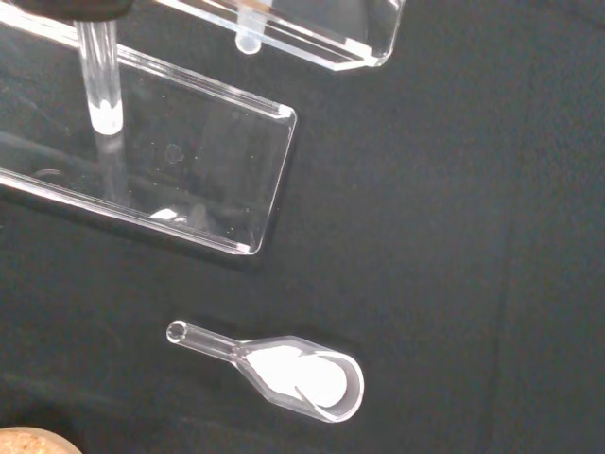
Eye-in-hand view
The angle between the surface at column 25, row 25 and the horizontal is 0 deg.
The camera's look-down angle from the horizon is 68 deg.
